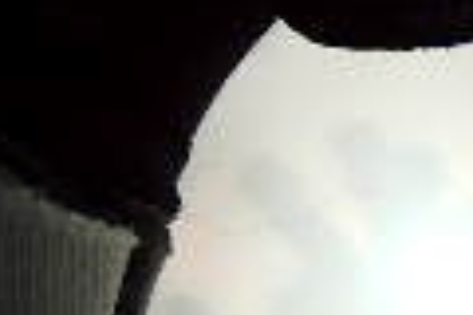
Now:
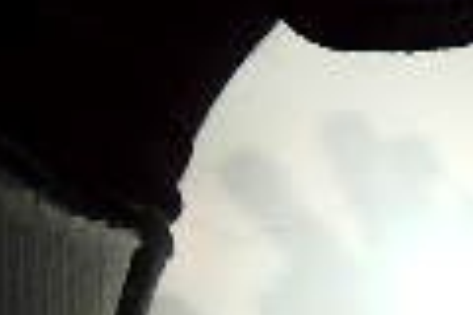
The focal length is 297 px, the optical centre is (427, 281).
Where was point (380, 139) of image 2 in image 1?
[365, 145]
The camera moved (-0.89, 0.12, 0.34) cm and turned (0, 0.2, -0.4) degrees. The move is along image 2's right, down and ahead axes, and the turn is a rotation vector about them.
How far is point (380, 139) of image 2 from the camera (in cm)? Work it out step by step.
In image 1: (365, 145)
Lens distortion: too large to triangulate
Estimated depth ≈ 15.8 cm
